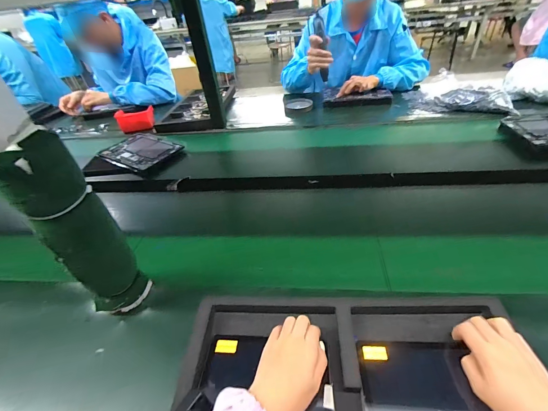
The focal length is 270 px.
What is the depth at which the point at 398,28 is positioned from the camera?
1040 millimetres

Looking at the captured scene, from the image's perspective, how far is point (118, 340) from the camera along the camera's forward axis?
0.445 metres

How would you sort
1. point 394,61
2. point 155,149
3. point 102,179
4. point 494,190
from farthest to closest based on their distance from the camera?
1. point 394,61
2. point 155,149
3. point 102,179
4. point 494,190

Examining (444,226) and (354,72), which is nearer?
(444,226)

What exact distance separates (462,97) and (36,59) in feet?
5.880

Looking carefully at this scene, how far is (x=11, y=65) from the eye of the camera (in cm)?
114.4

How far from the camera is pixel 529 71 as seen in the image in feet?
2.952

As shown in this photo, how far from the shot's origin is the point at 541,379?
28.4cm

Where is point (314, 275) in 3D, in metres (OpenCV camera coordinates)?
(0.075, 0.130, 0.507)

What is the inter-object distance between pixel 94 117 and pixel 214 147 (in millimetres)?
610

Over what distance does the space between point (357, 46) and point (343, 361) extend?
44.65 inches

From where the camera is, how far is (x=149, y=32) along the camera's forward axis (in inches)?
47.83

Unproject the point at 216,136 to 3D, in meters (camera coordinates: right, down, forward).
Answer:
(-0.202, -0.241, 0.961)

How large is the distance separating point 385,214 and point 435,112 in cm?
56.0

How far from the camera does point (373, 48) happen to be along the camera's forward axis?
3.603ft

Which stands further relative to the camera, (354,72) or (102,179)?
(354,72)

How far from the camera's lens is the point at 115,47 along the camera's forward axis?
46.08 inches

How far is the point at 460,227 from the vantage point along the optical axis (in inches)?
22.38

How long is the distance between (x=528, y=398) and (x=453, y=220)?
1.185 ft

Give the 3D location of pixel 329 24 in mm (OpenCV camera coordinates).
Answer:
(215, -700, 1064)

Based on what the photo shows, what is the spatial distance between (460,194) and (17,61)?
1.711 metres

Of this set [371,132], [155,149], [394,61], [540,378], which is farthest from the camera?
[394,61]

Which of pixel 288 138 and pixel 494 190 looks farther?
pixel 288 138
